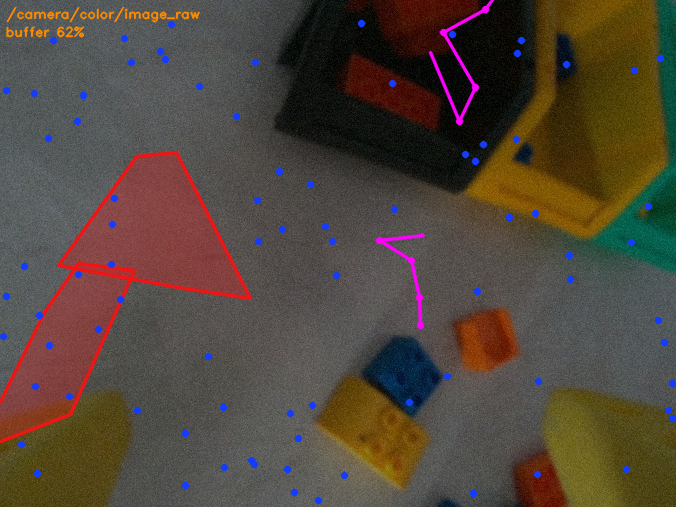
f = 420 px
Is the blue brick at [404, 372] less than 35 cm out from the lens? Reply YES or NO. YES
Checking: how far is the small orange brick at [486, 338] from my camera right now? Approx. 26.2 cm
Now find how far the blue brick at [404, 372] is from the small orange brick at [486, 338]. Approx. 7.3 cm
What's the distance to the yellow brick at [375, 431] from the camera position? Approx. 21.1 cm
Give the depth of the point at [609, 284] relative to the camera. Approx. 35.1 cm
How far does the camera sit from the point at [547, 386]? Approx. 29.9 cm
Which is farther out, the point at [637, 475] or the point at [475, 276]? The point at [475, 276]
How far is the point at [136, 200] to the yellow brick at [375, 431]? Approx. 16.4 cm
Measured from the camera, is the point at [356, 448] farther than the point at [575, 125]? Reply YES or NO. NO
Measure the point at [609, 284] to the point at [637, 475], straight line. Approx. 34.1 cm
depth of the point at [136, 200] Approx. 19.5 cm
